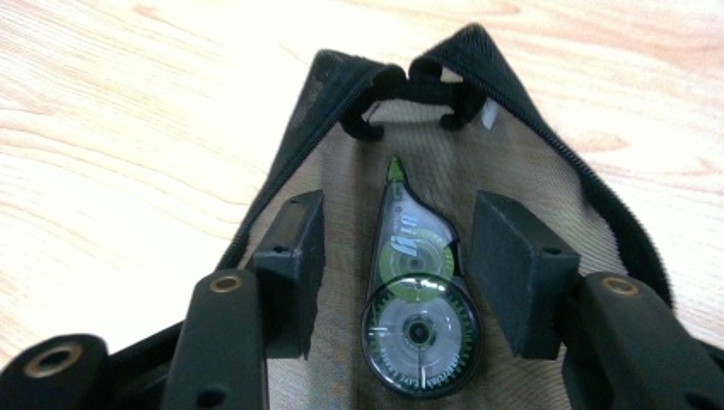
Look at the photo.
**is the camera less than 36cm away from the surface at (531, 378)
Yes or no?**
yes

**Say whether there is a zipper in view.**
Yes, there is a dark zipper in view.

**Can you tell how far the surface at (497, 175) is from the camera?**
17.4cm

**The surface at (115, 57) vs the surface at (439, 378): how much deeper into the scene is the first?**
12.0cm

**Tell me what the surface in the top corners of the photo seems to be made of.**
It seems to be made of light-coloured wood or a wood-grain laminate.

**the correction tape at (419, 299) or the surface at (33, 333) nearer to camera**
the correction tape at (419, 299)

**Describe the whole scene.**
A black two-fingered gripper reaches in from the bottom of the photo, with its fingers on either side of a correction tape dispenser that has a green tip. The dispenser lies inside an open zippered fabric pouch with a dark edge. The pouch rests on a pale surface with a wood-grain pattern.

